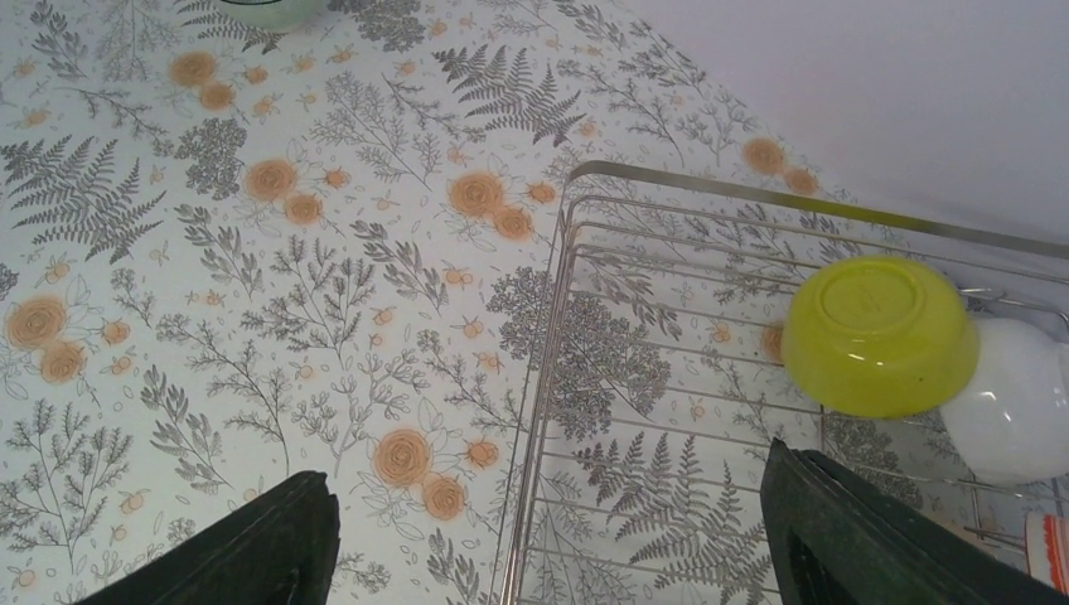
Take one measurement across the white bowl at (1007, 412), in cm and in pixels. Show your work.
True span ≈ 10.3 cm
Edge pixels: (1004, 319), (1004, 484)
Span in pixels = 484 − 319 = 165 px
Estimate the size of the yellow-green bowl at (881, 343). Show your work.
True span ≈ 10.0 cm
Edge pixels: (870, 416), (893, 257)
Span in pixels = √((893 − 870)² + (416 − 257)²) = 161 px
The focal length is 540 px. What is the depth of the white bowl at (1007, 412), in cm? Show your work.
Distance = focal length × true span ÷ span in pixels = 540 × 10.3 ÷ 165 = 33.7 cm
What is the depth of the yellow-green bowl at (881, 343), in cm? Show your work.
Distance = focal length × true span ÷ span in pixels = 540 × 10.0 ÷ 161 = 33.5 cm
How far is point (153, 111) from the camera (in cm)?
46.9
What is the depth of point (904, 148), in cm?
42.3
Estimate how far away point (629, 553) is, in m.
0.365
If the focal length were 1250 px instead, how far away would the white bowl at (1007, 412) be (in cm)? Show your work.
Distance = focal length × true span ÷ span in pixels = 1250 × 10.3 ÷ 165 = 78.0 cm
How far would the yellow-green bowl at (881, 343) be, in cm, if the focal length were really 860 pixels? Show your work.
Distance = focal length × true span ÷ span in pixels = 860 × 10.0 ÷ 161 = 53.4 cm
